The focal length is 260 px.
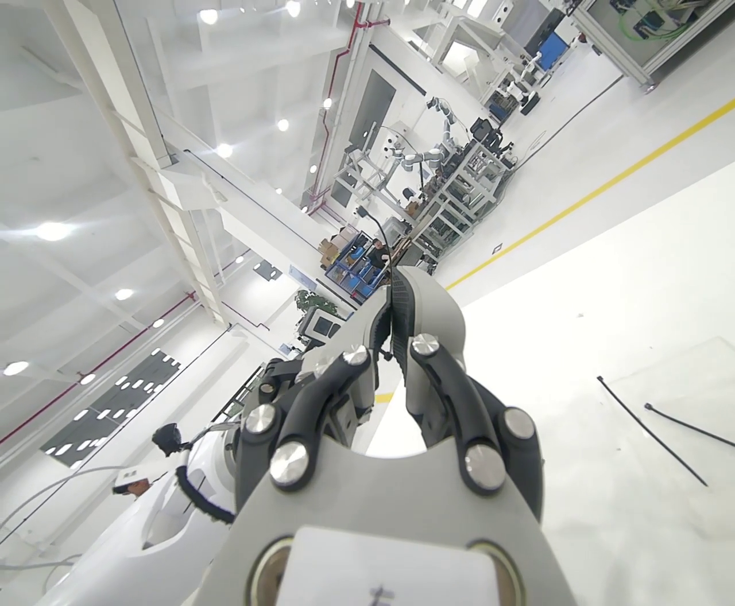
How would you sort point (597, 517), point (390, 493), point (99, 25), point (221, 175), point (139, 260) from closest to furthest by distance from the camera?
point (390, 493) → point (597, 517) → point (99, 25) → point (221, 175) → point (139, 260)

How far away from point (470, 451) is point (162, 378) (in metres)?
7.87

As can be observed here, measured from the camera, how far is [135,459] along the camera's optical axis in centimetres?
491.4

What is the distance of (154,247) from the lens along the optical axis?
5152 millimetres

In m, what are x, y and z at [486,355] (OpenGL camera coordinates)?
(0.185, -0.137, -0.485)

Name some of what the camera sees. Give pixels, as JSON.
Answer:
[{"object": "black zip tie", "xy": [363, 212]}]

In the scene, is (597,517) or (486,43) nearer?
(597,517)

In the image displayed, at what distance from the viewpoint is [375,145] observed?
6368mm

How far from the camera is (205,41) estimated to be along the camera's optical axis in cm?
353.2

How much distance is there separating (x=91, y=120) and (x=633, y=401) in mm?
5460

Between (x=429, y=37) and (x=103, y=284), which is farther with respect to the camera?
(x=429, y=37)

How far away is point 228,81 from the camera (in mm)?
4175

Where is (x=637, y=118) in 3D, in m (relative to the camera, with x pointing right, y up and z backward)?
(2.131, 1.419, -2.198)

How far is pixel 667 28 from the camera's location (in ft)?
6.39

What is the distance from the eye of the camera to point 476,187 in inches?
159.70

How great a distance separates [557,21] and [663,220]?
7171 millimetres

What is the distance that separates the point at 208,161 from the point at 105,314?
11.962ft

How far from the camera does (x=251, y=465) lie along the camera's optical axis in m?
0.07
